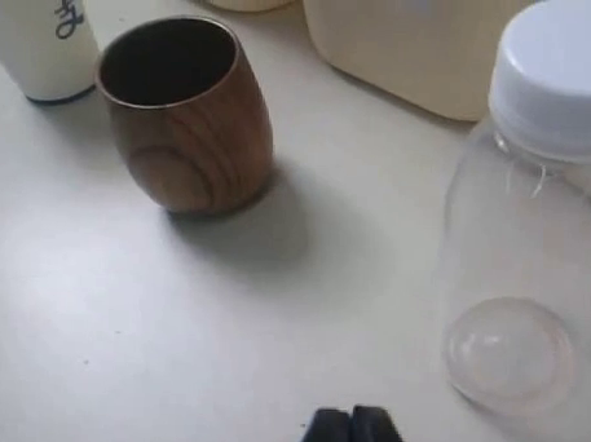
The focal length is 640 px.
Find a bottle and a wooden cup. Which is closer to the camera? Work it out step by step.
Bottle: at (547, 200), depth ~ 17.1 cm
Wooden cup: at (173, 78), depth ~ 32.4 cm
Depths: 17.1 < 32.4
Closer to the camera: bottle
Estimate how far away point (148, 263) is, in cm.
32.0
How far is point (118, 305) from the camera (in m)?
0.31
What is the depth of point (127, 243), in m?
0.33
